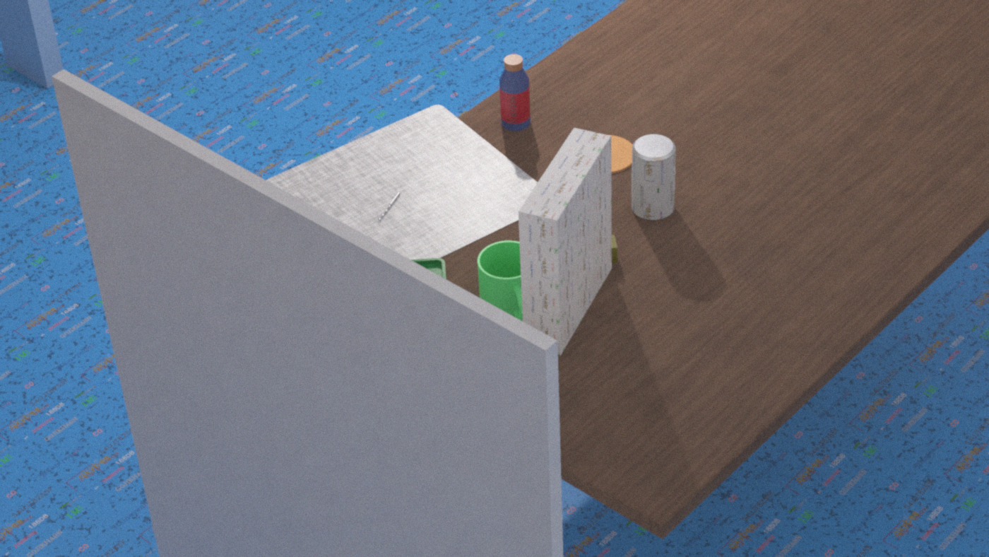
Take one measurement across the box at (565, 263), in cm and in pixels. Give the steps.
Physical size ≈ 29.4 cm
Endpoints: (565, 141), (565, 346)
Apparent size = 346 - 141 = 205 px
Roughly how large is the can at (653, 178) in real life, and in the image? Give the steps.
Physical size ≈ 13.3 cm
Endpoints: (653, 134), (653, 220)
Apparent size = 220 - 134 = 86 px
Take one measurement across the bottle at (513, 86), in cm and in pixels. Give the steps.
Physical size ≈ 13.0 cm
Endpoints: (513, 54), (515, 130)
Apparent size = sqrt((515 - 513)^2 + (130 - 54)^2) = 76 px
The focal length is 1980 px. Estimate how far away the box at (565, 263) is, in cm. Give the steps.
Distance from the camera = focal length * physical size / apparent size = 1980 * 29.4 / 205 = 284.0 cm
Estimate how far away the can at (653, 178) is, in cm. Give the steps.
Distance from the camera = focal length * physical size / apparent size = 1980 * 13.3 / 86 = 306.2 cm
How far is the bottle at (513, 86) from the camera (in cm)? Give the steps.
Distance from the camera = focal length * physical size / apparent size = 1980 * 13.0 / 76 = 338.7 cm
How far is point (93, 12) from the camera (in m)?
4.730
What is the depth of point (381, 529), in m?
2.601
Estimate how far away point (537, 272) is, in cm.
274.2
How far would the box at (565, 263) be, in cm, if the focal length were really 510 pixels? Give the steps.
Distance from the camera = focal length * physical size / apparent size = 510 * 29.4 / 205 = 73.1 cm
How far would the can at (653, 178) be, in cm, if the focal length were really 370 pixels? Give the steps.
Distance from the camera = focal length * physical size / apparent size = 370 * 13.3 / 86 = 57.2 cm
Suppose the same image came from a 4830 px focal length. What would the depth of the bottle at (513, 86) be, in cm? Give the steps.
Distance from the camera = focal length * physical size / apparent size = 4830 * 13.0 / 76 = 826.2 cm
